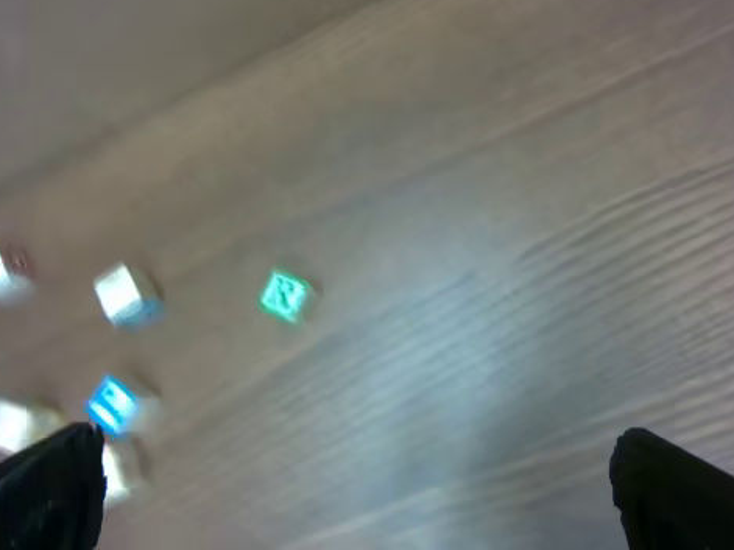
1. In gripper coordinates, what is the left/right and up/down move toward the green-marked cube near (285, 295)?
Left 6.0 centimetres, down 8.9 centimetres
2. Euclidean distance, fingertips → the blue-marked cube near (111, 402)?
Approximately 31.5 centimetres
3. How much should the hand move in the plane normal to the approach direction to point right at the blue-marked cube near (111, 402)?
Left 18.1 centimetres, down 15.8 centimetres
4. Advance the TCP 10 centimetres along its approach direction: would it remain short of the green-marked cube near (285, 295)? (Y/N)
Y
